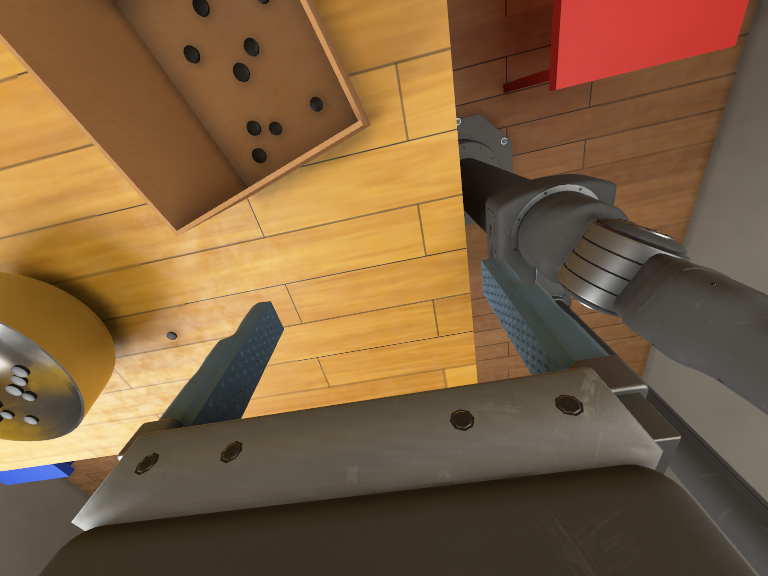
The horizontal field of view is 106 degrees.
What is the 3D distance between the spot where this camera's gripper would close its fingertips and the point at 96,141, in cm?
43.3

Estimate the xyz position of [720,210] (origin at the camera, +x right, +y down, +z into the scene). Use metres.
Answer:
(1.494, -0.344, 1.284)

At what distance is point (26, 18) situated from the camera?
1.087 ft

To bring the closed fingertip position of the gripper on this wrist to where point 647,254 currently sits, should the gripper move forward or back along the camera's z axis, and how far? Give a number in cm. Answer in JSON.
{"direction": "forward", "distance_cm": 20.0}

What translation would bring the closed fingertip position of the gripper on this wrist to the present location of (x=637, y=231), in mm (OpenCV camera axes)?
(324, -76, 211)

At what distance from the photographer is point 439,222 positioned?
26.52 inches

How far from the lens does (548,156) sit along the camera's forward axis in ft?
4.208

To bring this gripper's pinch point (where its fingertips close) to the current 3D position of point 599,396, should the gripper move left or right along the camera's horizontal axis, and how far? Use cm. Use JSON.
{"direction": "right", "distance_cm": 4.6}

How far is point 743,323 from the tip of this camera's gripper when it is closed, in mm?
337

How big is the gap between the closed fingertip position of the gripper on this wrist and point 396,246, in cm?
55.9

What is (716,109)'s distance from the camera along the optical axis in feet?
3.927

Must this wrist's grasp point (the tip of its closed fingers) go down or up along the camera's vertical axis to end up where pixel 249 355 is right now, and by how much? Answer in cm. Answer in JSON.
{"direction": "down", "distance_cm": 2.5}

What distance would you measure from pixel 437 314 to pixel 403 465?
76.3cm

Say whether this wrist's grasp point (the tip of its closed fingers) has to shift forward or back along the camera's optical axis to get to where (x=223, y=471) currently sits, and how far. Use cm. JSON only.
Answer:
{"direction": "back", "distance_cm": 9.5}

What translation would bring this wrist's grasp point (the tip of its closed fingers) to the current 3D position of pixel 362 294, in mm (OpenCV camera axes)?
(-53, 13, 614)

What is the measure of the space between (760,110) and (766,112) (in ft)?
0.077

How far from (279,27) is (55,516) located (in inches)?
157.76

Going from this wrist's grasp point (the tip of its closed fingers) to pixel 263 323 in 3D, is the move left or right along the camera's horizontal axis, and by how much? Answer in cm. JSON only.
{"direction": "left", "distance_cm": 5.6}

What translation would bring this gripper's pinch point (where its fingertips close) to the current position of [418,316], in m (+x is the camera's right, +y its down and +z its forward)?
(0.100, 0.075, 0.650)

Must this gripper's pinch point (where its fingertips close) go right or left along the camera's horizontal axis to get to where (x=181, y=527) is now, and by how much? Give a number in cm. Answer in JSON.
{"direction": "left", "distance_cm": 3.2}
